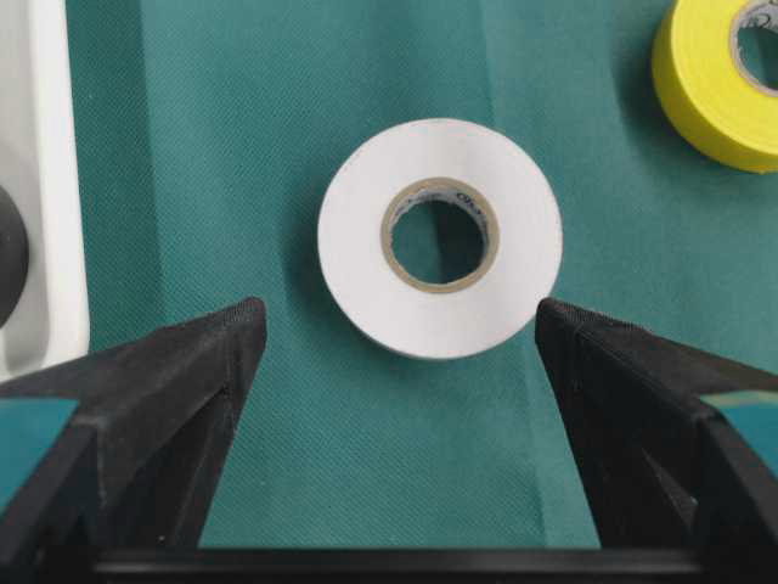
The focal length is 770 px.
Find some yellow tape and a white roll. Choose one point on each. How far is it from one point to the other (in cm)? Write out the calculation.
Yellow tape: pixel (720, 108), depth ≈ 24.6 cm
White roll: pixel (460, 163), depth ≈ 24.3 cm
Offset in the image plane ≈ 8.5 cm
Depth offset = 24.6 - 24.3 = 0.3 cm
Total distance = sqrt(offset in the image plane^2 + depth offset^2) = sqrt(8.5^2 + 0.3^2) = 8.5 cm
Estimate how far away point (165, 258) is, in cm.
25.5
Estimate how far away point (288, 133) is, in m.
0.262
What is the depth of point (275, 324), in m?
0.252
